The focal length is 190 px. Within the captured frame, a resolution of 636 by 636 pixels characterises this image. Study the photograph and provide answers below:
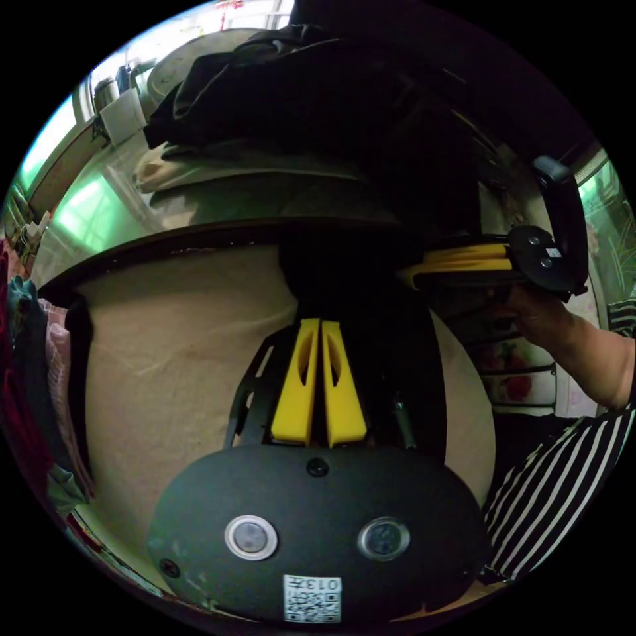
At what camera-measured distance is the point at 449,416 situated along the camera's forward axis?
198 mm

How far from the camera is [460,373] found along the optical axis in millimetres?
220

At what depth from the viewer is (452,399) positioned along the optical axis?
0.205 meters

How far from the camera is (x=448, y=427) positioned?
0.631 ft

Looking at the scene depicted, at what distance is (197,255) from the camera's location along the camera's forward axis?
17.0cm
